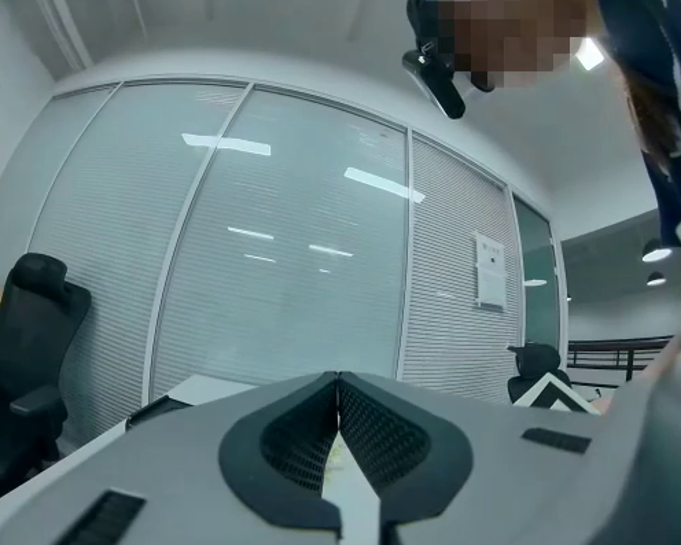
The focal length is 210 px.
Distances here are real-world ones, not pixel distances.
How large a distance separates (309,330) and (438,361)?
2.344 ft

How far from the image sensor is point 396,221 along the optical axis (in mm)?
1096

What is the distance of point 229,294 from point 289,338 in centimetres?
31.4

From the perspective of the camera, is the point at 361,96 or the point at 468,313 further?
the point at 361,96

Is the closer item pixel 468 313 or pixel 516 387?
pixel 516 387

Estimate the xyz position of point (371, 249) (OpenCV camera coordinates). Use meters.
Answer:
(0.154, -0.117, 1.024)

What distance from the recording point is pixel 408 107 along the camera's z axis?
136.8 cm

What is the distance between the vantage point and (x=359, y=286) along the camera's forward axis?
3.182ft

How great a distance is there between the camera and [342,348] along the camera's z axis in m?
0.894

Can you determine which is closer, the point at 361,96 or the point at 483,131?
the point at 361,96

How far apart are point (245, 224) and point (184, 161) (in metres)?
0.512

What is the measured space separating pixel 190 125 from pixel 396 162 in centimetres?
124.9

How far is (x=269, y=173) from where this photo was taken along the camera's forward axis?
95.7 cm

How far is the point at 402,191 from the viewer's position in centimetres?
115.3

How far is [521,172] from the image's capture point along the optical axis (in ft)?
5.631

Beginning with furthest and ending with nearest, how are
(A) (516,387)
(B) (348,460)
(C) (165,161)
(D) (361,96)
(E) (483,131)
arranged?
1. (E) (483,131)
2. (D) (361,96)
3. (C) (165,161)
4. (A) (516,387)
5. (B) (348,460)

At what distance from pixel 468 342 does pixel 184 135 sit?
2020 millimetres

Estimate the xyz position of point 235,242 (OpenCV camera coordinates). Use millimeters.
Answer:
(-465, -135, 856)

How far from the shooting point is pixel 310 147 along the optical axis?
1.049 meters

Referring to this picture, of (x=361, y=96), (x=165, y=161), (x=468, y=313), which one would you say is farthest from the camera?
(x=361, y=96)

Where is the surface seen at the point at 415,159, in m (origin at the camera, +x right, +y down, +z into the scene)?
(0.499, -0.752, 1.244)

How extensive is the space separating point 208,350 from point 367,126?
1.542 m

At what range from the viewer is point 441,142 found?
1332 mm
